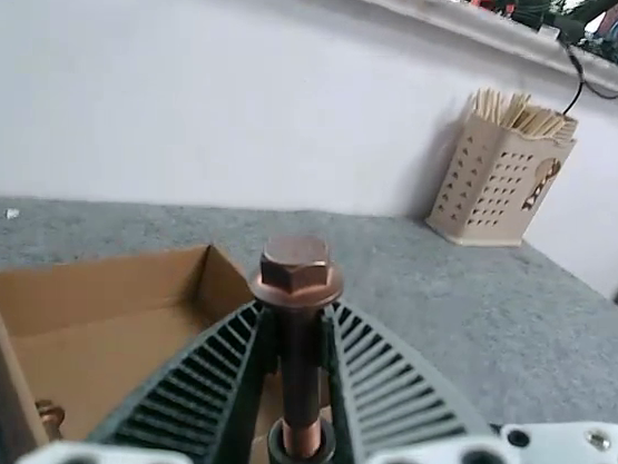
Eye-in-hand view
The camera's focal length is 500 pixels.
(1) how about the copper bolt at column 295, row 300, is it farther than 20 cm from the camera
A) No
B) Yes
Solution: A
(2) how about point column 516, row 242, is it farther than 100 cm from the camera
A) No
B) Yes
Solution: A
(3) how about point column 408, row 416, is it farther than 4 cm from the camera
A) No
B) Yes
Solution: B
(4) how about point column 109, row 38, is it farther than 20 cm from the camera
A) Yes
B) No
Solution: A
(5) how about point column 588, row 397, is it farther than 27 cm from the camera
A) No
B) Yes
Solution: B
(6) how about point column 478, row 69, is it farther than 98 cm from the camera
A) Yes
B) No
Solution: B
